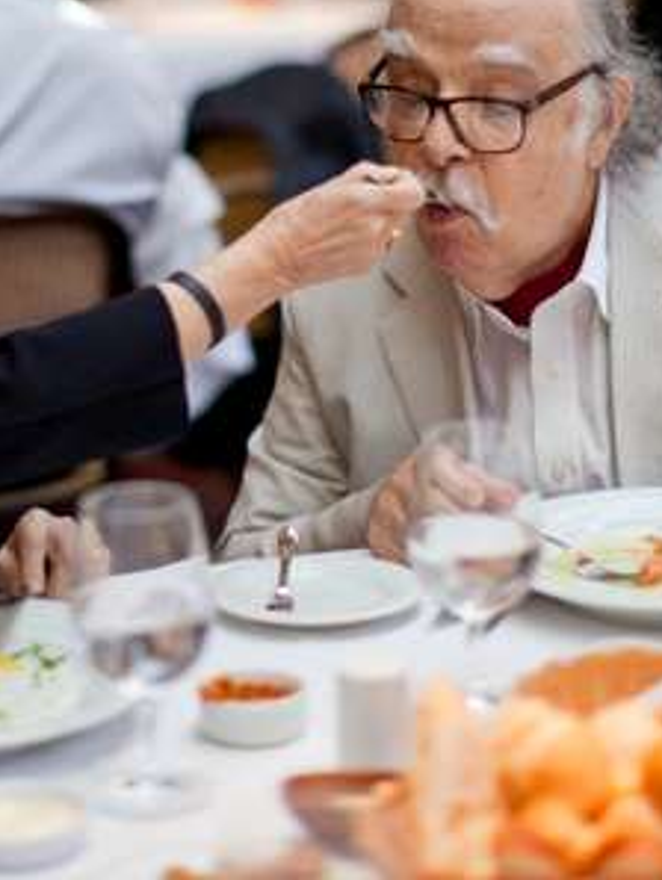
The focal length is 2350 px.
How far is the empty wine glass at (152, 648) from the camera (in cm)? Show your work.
Edges: (143, 481), (143, 815)
Real span: about 22.9 cm
Span in the image = 815 - 481 = 334 px
Distance from the camera = focal length * real span / span in the image = 2350 * 22.9 / 334 = 161.1 cm
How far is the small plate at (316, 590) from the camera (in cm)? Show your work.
Edges: (214, 600), (418, 584)
Real span: about 18.0 cm
Span in the image = sqrt((418 - 214)^2 + (600 - 584)^2) = 205 px
Distance from the camera = focal length * real span / span in the image = 2350 * 18.0 / 205 = 206.3 cm
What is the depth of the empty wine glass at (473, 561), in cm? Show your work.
Edges: (471, 419), (482, 701)
Real span: about 20.7 cm
Span in the image = sqrt((482 - 471)^2 + (701 - 419)^2) = 282 px
Distance from the camera = focal length * real span / span in the image = 2350 * 20.7 / 282 = 172.5 cm
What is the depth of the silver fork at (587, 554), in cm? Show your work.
Edges: (544, 544), (645, 552)
Real span: about 8.9 cm
Span in the image = sqrt((645 - 544)^2 + (552 - 544)^2) = 101 px
Distance from the camera = focal length * real span / span in the image = 2350 * 8.9 / 101 = 207.1 cm
